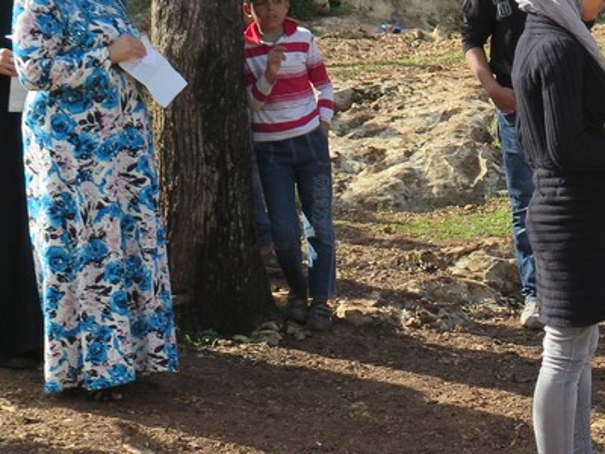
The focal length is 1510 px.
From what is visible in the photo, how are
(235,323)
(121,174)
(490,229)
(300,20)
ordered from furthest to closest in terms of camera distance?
(300,20) → (490,229) → (235,323) → (121,174)

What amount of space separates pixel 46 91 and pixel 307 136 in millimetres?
1603

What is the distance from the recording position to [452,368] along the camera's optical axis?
6686 mm

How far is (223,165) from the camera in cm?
667

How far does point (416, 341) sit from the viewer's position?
707 centimetres

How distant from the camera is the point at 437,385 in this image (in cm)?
645

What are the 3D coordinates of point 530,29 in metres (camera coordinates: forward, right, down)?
(4.58, 0.70, -0.60)

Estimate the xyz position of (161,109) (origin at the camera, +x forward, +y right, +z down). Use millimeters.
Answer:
(6683, -619, -515)

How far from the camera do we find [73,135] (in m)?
5.60

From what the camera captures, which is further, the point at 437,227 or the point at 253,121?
the point at 437,227

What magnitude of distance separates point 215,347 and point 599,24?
8662 millimetres

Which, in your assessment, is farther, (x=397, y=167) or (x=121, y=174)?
(x=397, y=167)

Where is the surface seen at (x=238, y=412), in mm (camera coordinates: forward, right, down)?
(5996, -249, 724)

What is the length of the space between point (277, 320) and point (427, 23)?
8695 millimetres

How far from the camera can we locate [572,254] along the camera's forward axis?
454 cm

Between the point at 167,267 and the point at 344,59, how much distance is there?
270 inches

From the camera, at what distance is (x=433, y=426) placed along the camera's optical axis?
234 inches

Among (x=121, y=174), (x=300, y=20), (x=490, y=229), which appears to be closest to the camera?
(x=121, y=174)

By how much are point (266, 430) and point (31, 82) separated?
1.57 m

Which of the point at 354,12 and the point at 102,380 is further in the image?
the point at 354,12

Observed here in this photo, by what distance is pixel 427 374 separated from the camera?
659 cm

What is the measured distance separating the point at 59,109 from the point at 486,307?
2805 mm

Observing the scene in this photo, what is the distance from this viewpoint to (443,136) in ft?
32.7
